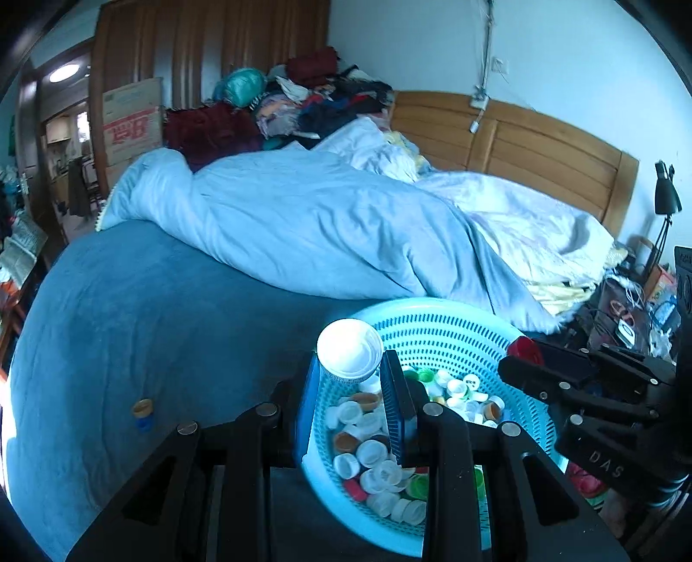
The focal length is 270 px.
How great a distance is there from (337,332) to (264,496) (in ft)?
0.269

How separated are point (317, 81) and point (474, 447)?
1.936 m

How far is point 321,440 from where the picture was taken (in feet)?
0.835

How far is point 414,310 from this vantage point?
390mm

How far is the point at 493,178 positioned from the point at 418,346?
0.739m

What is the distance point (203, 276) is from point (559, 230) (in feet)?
3.293

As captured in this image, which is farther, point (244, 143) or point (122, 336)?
point (244, 143)

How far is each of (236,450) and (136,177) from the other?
1308 millimetres

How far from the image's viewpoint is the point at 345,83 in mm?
1273

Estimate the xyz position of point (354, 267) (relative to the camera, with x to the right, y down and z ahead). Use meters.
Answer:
(0.017, -0.058, 0.584)

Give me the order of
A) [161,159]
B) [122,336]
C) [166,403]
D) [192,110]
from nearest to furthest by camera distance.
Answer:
1. [166,403]
2. [122,336]
3. [161,159]
4. [192,110]

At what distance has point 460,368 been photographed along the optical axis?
0.407 m

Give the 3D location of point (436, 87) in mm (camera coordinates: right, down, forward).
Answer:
(487, -1124, 1068)

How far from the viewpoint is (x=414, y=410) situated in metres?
0.079

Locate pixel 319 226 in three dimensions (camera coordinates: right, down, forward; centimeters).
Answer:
(-6.8, -16.7, 64.4)

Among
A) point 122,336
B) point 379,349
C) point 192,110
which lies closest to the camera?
point 379,349

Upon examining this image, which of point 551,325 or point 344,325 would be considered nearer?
point 344,325

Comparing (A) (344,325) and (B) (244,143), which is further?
(B) (244,143)

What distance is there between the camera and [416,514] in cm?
21.1

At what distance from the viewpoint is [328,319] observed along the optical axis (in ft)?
1.699

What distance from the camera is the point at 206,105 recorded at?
4.218ft

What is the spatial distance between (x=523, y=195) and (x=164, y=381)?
108.9cm

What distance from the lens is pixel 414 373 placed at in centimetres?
37.8
